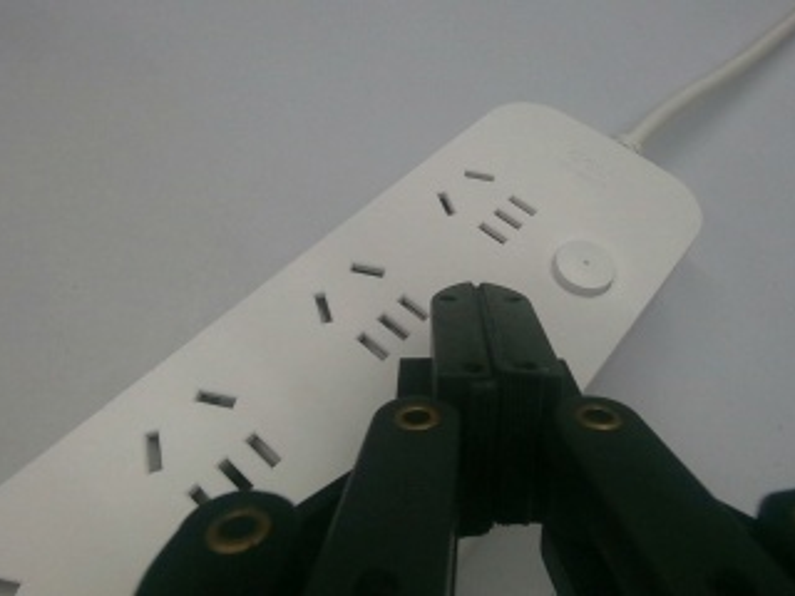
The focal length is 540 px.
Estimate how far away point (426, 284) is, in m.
0.12
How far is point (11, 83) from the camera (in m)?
0.20
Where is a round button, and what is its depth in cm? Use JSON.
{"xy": [582, 266], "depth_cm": 12.7}
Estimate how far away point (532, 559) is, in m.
0.12
